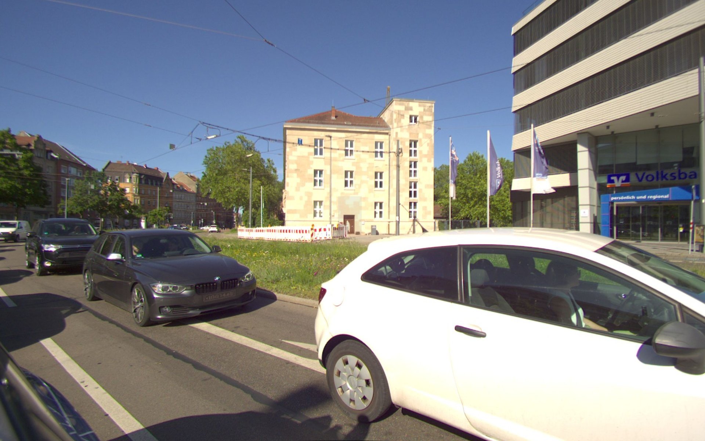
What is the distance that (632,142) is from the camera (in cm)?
2816

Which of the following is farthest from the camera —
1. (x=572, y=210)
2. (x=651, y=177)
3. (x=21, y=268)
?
(x=572, y=210)

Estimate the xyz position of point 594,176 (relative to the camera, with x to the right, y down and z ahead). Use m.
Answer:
(19.80, -3.30, 29.28)

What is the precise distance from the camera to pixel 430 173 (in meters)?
42.9

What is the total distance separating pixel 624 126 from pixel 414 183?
20550 millimetres

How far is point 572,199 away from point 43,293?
117 feet

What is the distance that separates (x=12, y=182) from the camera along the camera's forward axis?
145 ft

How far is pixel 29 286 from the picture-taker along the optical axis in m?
9.06

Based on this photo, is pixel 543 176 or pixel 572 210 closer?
pixel 543 176

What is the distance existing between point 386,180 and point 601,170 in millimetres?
21193

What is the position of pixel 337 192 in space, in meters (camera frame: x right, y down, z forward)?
(-1.15, -3.03, 42.50)

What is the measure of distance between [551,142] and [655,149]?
6.99m

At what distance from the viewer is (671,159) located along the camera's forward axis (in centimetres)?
2652

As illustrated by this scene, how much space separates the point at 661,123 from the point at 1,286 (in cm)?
3599

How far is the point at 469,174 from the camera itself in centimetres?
6762

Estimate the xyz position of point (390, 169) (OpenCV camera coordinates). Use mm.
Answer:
(5153, -5711, 42944)

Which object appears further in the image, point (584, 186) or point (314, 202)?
point (314, 202)

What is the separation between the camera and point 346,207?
43016 millimetres

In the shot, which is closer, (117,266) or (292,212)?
(117,266)

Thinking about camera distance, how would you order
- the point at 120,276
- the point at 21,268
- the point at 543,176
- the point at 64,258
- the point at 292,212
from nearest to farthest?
the point at 120,276
the point at 64,258
the point at 21,268
the point at 543,176
the point at 292,212

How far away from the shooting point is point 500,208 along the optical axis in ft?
212

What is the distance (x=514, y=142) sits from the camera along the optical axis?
3483cm

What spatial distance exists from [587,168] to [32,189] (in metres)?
60.7
